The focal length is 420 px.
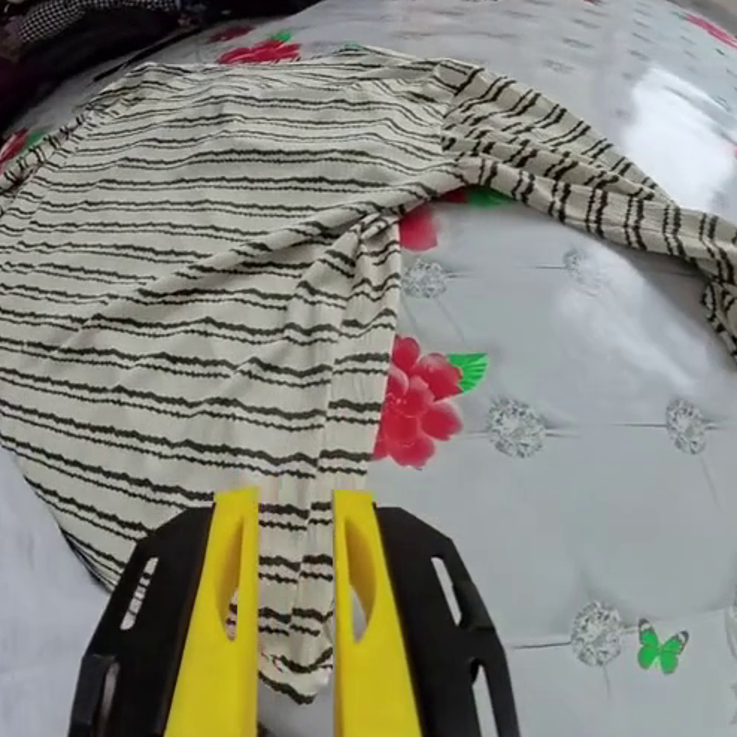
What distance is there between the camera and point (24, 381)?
0.34m

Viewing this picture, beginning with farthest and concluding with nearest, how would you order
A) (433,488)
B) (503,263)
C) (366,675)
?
(503,263), (433,488), (366,675)

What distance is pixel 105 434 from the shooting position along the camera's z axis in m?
0.30

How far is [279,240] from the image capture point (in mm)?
366

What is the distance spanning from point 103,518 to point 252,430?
0.14m

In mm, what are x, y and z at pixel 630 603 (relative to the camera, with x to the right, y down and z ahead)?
(183, 135, 225)

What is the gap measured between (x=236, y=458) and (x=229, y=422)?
0.03 metres

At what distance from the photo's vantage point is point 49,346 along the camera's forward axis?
35.4 cm

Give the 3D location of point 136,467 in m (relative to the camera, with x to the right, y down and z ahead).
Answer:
(-0.179, 0.070, 0.286)

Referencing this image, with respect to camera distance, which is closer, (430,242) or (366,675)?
(366,675)

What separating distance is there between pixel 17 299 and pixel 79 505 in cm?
30.7

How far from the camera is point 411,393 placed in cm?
30.3

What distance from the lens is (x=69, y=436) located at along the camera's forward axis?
0.31m

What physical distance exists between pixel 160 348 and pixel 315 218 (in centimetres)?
17.5

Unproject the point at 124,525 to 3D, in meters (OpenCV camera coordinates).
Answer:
(-0.185, 0.112, 0.267)

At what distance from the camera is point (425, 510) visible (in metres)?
0.26

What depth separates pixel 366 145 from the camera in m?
0.40

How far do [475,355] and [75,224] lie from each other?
504mm

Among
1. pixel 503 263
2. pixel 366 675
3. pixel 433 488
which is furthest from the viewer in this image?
pixel 503 263

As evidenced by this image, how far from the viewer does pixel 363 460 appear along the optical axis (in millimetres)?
274

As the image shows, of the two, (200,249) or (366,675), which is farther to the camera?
(200,249)

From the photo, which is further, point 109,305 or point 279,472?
point 109,305

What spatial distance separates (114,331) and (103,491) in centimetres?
15.3
